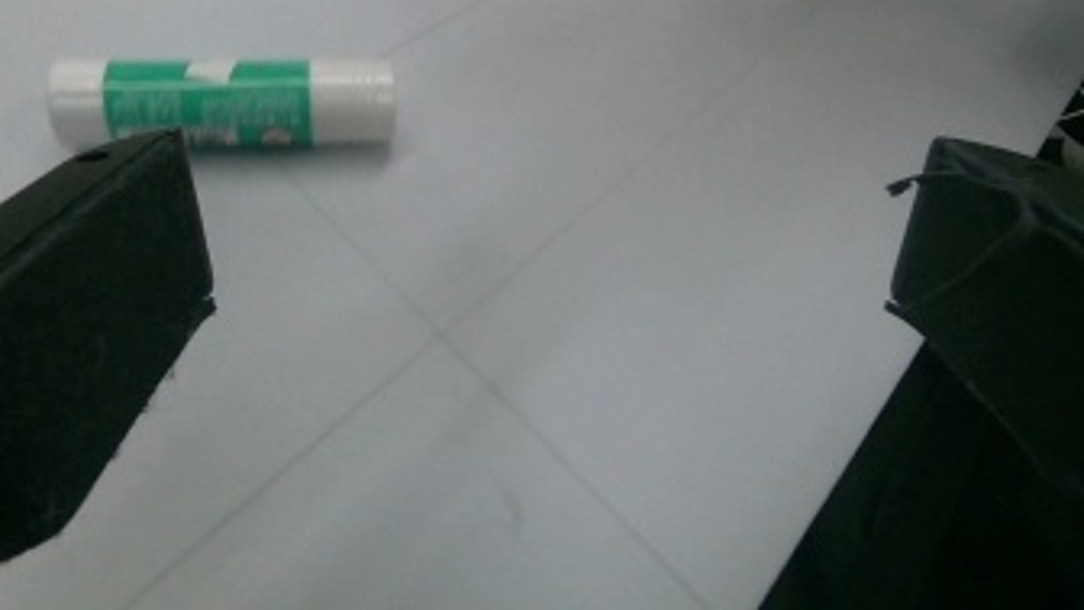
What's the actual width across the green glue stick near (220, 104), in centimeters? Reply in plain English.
Around 2.5 cm across.

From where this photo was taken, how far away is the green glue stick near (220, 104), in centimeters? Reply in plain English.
Looks like 20.0 cm.

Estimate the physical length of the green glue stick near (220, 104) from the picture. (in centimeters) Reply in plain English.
Maybe 9.4 cm.

